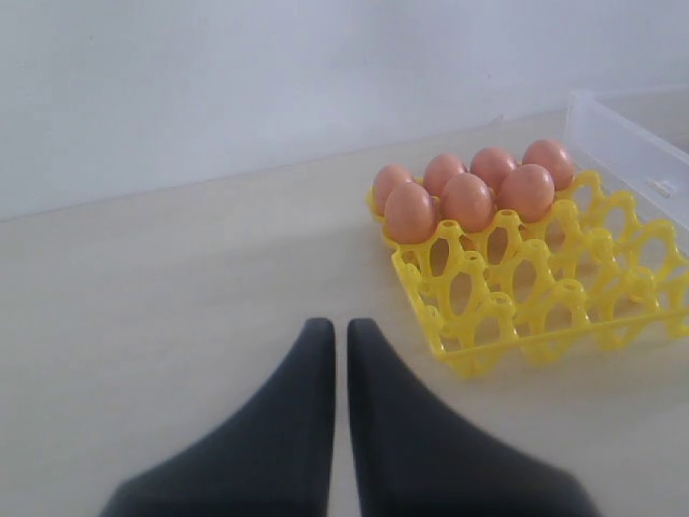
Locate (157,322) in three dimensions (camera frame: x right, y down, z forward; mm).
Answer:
(-153, 73, 441)

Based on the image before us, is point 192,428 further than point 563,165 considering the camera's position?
No

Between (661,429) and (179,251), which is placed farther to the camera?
(179,251)

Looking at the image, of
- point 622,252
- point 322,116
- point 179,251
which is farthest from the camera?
point 322,116

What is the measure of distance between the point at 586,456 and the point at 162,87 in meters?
0.544

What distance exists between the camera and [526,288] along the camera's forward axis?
1.337ft

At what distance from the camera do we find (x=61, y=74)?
22.72 inches

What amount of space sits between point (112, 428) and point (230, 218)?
272 millimetres

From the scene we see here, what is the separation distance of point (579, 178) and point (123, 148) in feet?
1.637

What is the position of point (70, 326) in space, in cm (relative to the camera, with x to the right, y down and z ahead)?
(-22.9, 7.8, 45.1)

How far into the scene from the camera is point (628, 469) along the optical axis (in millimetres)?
289

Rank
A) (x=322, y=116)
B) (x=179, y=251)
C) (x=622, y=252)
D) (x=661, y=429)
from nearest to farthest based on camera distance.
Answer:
(x=661, y=429) < (x=622, y=252) < (x=179, y=251) < (x=322, y=116)

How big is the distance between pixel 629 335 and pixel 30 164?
0.629m

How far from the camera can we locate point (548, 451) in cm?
30.2

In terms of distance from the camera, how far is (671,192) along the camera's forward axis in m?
0.460

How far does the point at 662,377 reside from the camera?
1.105ft

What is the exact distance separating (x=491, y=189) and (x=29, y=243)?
0.491 metres

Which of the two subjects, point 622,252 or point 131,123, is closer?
point 622,252

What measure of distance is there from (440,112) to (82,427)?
54.5cm

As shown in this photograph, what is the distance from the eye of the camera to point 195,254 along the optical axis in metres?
0.526

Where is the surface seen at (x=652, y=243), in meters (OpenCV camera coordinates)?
(0.240, 0.007, 0.414)

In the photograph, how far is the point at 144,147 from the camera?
638mm

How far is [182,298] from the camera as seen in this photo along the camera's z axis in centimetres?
46.3
